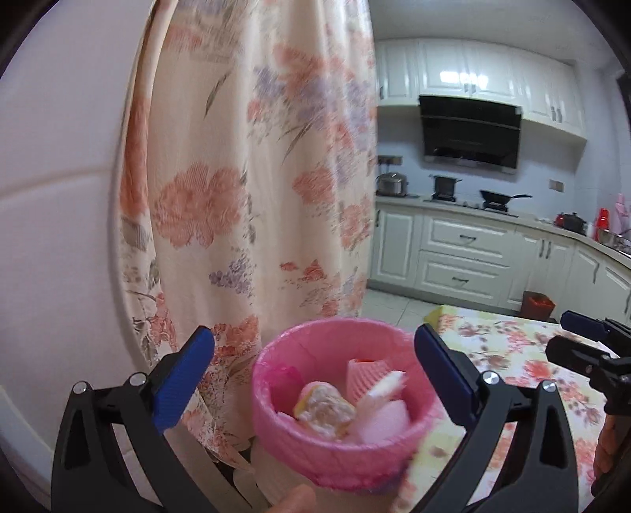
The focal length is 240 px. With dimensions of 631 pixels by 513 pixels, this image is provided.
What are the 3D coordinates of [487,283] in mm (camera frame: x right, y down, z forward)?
(1279, 171, 1471)

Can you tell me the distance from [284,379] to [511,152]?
2260 millimetres

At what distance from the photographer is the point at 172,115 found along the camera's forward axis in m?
0.185

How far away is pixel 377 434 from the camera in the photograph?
205mm

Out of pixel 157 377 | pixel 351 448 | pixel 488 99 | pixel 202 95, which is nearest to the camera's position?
pixel 157 377

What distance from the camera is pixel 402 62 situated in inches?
58.83

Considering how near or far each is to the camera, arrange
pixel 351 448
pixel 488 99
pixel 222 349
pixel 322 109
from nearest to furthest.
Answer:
pixel 351 448 < pixel 222 349 < pixel 322 109 < pixel 488 99

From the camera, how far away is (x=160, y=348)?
20.4 cm

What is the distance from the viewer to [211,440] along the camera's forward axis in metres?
0.243

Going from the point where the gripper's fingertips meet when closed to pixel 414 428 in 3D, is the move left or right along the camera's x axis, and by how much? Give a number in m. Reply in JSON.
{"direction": "right", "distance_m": 0.095}

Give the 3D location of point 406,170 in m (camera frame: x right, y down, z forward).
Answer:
(0.877, -0.853, 2.103)

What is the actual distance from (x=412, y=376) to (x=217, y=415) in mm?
289

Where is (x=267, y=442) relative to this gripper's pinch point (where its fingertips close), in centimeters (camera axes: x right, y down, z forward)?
(-4.9, 15.7, 6.9)

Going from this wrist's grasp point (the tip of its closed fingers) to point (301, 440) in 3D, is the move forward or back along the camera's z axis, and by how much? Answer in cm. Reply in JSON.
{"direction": "forward", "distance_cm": 4.4}

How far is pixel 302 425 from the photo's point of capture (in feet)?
0.749

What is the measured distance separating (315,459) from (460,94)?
224.8cm

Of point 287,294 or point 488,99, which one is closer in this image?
point 287,294

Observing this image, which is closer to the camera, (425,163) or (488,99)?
(488,99)

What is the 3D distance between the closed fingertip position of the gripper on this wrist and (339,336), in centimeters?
26.3

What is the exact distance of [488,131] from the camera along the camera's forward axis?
54.75 inches

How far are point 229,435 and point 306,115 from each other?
0.539m

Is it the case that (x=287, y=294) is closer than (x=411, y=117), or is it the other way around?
(x=287, y=294)

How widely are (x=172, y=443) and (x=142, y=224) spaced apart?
0.943ft

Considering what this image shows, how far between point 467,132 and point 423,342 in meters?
2.160

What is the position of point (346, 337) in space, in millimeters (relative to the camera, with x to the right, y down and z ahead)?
(52, 123, 375)

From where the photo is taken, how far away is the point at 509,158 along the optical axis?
1.423 metres

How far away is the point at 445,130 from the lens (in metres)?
1.611
